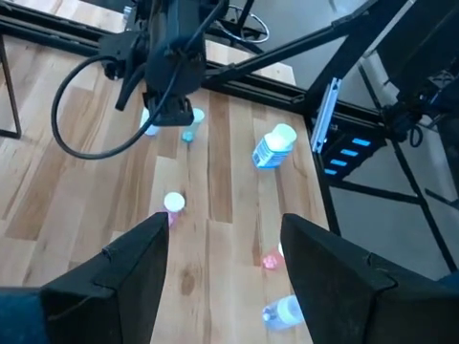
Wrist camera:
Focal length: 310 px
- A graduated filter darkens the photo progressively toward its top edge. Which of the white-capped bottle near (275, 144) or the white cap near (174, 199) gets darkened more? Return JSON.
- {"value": "the white-capped bottle"}
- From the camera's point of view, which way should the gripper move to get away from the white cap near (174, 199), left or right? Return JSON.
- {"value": "right"}
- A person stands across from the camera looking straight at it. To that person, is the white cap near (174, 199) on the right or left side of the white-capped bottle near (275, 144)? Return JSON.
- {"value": "right"}
